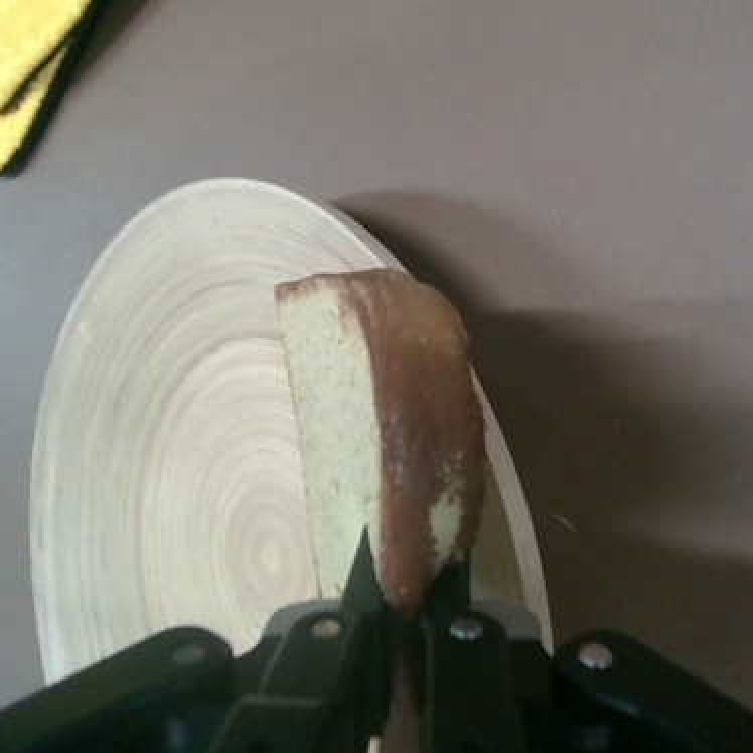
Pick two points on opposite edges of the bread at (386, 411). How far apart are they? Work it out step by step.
True size ≈ 6.0 cm
Edge pixels: (366, 273), (416, 607)
Apparent size = √((416 − 366)² + (607 − 273)²) = 338 px
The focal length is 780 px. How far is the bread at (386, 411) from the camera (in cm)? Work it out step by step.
Depth = focal length × true size / apparent size = 780 × 6.0 / 338 = 13.8 cm
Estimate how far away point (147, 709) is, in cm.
10.0
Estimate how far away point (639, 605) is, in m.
0.226
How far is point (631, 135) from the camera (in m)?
0.233
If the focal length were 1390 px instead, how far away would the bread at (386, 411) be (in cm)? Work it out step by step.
Depth = focal length × true size / apparent size = 1390 × 6.0 / 338 = 24.7 cm
